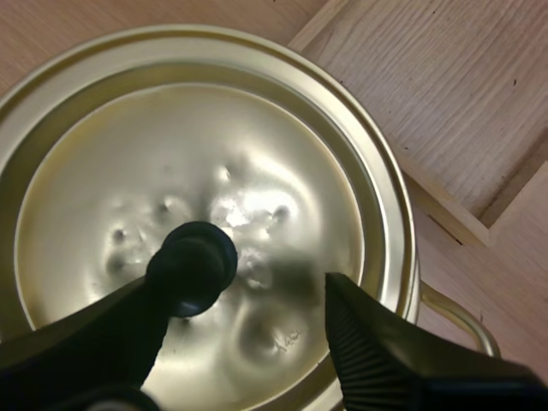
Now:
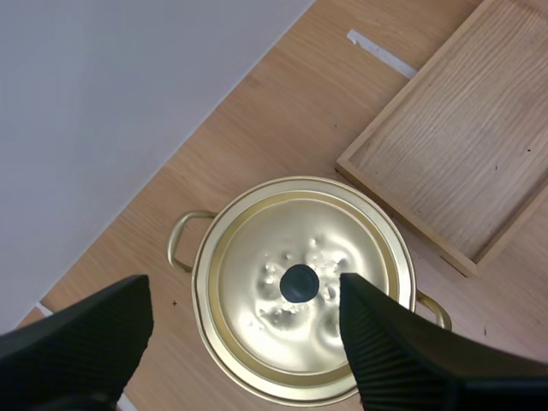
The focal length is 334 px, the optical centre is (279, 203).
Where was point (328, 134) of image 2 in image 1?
[262, 12]
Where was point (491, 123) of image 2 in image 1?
[514, 11]
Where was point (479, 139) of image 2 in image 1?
[496, 36]
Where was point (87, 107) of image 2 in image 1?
out of view
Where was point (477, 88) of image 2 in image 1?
out of view
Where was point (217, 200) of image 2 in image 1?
hidden
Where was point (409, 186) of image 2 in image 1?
[392, 106]
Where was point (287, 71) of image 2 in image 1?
out of view
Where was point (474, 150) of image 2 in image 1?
[487, 53]
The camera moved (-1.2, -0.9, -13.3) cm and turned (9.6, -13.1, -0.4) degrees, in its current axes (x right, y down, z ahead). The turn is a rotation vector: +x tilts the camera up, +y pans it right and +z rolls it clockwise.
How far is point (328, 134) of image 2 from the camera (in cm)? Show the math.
Match in image 1: (262, 12)
Lens distortion: small
Without the rotation = (262, 12) rotated by (-9.6, 13.1, 0.4) degrees = (339, 79)
Parallax in y = 79 - 134 = -55 px
Pixels from centre = 79 - 203 = -124 px
Depth = (focal length · move down - pixels from centre · move ahead) / parallax = (334 · (-0.9) - (-124) · (-13.3)) / (-55) = (-300.6 - 1649.2) / (-55) = -1949.8 / (-55) = 35.5 cm
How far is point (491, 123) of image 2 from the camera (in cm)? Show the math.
Match in image 1: (514, 11)
Lens distortion: small
Without the rotation = (514, 11) rotated by (-9.6, 13.1, 0.4) degrees = (624, 50)
Parallax in x = 624 - 491 = 133 px
Pixels from centre = 624 - 279 = 345 px
Depth = (focal length · move right - pixels from centre · move ahead) / parallax = (334 · (-1.2) - 345 · (-13.3)) / 133 = (-400.8 - (-4588.5)) / 133 = 4187.7 / 133 = 31.5 cm
